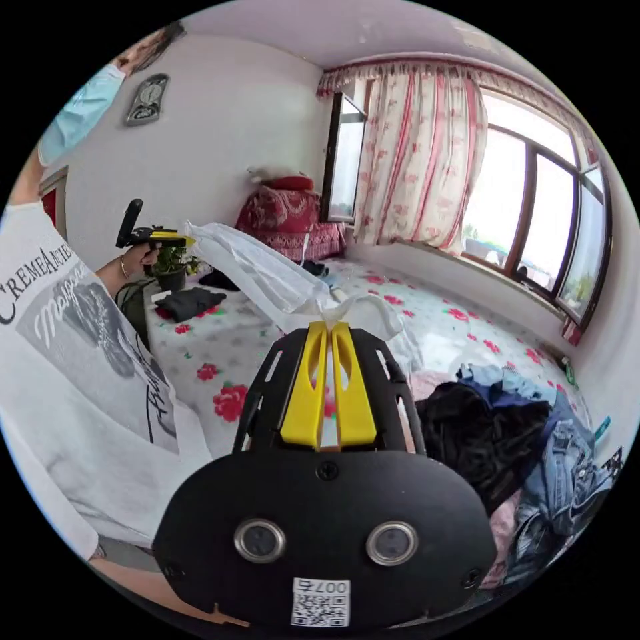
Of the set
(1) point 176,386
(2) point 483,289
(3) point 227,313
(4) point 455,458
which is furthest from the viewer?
(2) point 483,289

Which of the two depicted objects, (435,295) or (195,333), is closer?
(195,333)

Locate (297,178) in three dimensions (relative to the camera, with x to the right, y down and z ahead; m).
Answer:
(-0.178, -1.297, 1.354)

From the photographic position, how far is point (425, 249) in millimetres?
1475

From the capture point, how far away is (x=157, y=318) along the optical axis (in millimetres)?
775

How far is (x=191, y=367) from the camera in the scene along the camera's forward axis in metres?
0.58

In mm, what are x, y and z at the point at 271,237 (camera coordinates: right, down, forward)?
(-375, -713, 1402)

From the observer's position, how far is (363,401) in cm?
6.9

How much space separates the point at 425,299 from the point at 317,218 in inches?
46.94

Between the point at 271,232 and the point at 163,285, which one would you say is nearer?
the point at 163,285

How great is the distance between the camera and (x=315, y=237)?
1645 millimetres

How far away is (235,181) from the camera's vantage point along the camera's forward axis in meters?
1.30

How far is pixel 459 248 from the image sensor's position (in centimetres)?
128.4

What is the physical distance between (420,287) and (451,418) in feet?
4.46

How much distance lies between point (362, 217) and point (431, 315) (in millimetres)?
1219

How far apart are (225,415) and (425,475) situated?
54.6 centimetres

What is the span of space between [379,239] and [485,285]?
3.558ft

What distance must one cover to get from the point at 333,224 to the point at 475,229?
1381mm

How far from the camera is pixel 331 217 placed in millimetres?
1668

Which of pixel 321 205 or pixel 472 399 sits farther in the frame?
pixel 321 205

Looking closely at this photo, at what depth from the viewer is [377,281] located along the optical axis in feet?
4.99

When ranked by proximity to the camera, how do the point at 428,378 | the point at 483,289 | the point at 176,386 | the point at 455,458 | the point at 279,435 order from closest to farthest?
the point at 279,435 < the point at 455,458 < the point at 176,386 < the point at 428,378 < the point at 483,289

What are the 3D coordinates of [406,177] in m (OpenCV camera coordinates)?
(0.787, -1.319, 1.247)
